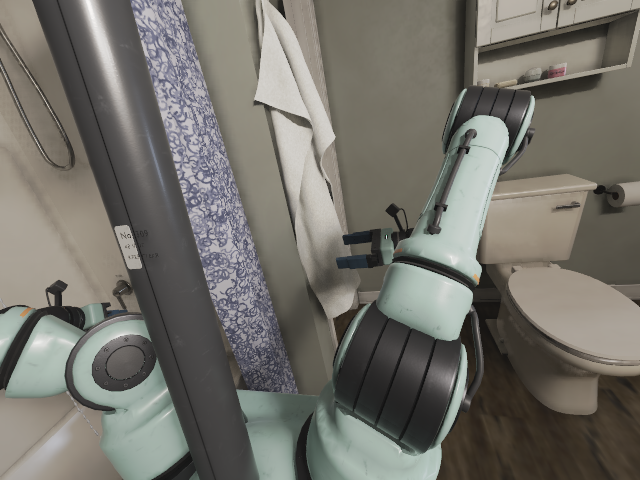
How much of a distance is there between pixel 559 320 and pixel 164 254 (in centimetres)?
126.7

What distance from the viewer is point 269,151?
2.428 feet

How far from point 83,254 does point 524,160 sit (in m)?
2.03

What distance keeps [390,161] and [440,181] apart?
1.31 meters

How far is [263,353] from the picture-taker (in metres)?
0.86

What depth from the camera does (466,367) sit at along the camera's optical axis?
0.734 ft

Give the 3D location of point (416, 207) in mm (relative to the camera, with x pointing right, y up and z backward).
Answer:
(575, 194, -1601)

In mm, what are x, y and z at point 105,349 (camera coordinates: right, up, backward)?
(-242, -124, -303)

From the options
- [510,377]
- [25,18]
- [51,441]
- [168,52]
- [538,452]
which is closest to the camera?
[168,52]

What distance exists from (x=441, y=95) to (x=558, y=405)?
4.796 ft

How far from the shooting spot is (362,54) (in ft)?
4.40

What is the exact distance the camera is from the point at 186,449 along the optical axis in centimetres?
32.1

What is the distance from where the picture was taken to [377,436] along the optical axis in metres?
0.24

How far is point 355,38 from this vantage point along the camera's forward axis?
132.1 centimetres

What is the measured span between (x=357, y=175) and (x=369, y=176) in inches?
2.78

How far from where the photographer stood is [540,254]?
53.42 inches

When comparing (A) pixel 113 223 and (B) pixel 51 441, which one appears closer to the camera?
(A) pixel 113 223

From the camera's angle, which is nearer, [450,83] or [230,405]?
[230,405]

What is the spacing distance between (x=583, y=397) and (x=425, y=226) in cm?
135.6

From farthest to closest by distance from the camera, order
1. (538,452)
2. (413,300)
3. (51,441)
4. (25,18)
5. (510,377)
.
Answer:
(510,377) > (538,452) > (51,441) > (25,18) > (413,300)

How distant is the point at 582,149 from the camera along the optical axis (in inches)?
51.81

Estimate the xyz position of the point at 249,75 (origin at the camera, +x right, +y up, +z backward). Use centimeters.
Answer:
(-17.6, 41.1, -67.0)
